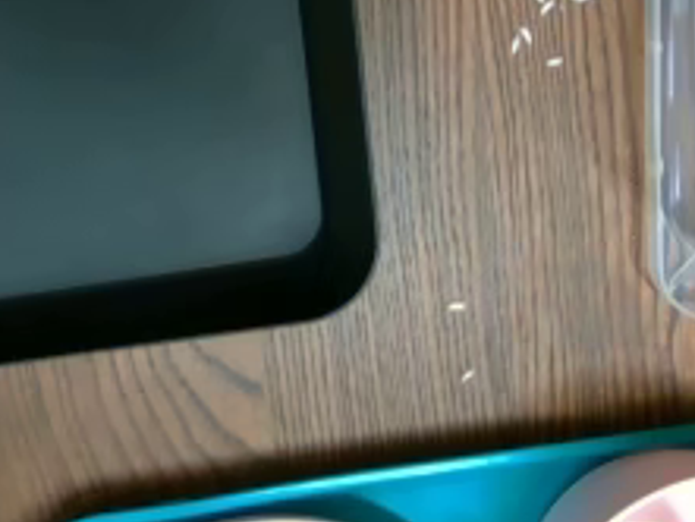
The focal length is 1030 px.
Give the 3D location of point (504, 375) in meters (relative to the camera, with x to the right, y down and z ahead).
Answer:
(0.055, 0.042, 0.399)

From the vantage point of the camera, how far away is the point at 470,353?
39.3 centimetres

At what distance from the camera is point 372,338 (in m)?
0.384

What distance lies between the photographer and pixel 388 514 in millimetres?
399

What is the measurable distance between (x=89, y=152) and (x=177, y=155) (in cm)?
3.1

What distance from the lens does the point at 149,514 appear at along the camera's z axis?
0.376 m

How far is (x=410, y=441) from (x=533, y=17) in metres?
0.159

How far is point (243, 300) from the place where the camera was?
36.7cm

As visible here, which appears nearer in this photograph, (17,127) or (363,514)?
(17,127)

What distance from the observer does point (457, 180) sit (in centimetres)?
37.5

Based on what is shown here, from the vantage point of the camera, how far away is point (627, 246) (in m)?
0.396

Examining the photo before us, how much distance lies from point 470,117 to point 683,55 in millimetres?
74

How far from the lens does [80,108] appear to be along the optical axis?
13.34 inches

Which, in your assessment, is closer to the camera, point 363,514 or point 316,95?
point 316,95

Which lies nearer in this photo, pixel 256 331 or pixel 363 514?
pixel 256 331

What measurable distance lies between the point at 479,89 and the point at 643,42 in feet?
0.189

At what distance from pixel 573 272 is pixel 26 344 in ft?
0.649

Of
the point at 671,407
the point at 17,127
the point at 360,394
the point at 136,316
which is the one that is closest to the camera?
the point at 17,127

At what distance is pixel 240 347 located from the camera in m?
0.374

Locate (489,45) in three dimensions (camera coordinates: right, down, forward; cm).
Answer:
(4.6, -7.4, 36.5)

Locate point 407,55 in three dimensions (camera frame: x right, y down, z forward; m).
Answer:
(0.019, -0.071, 0.359)

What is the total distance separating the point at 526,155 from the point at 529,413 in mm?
97

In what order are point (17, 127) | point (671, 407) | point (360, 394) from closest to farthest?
1. point (17, 127)
2. point (360, 394)
3. point (671, 407)
